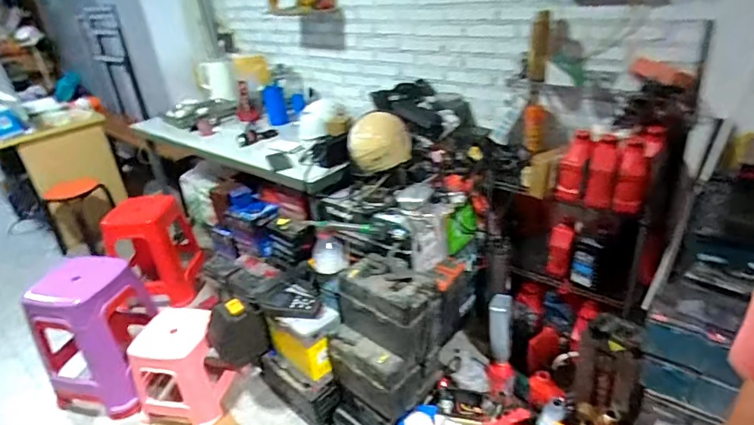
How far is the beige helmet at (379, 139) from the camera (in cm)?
171.6
